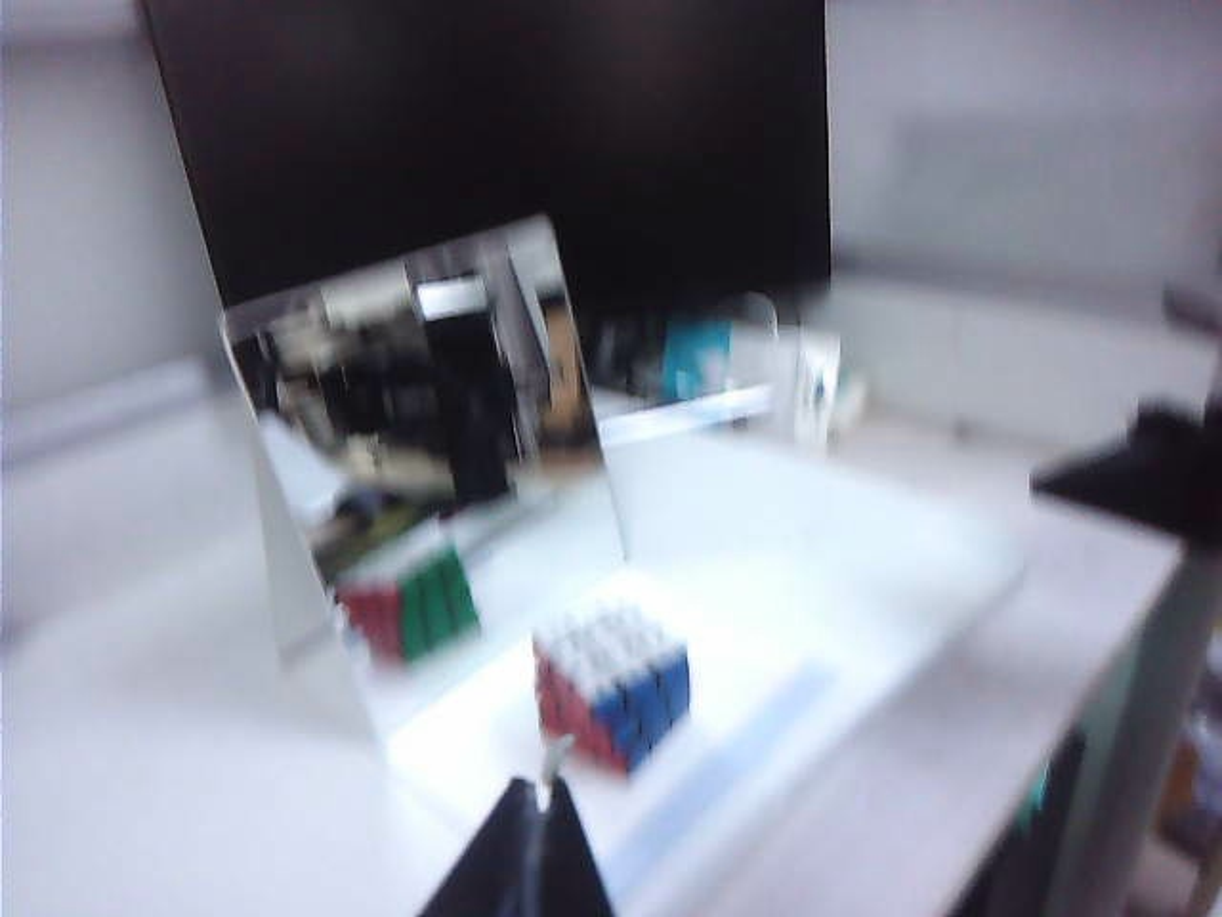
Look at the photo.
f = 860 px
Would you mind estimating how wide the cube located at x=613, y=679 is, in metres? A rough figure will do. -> 0.08 metres
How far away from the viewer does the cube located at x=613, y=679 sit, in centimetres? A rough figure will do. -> 40 centimetres
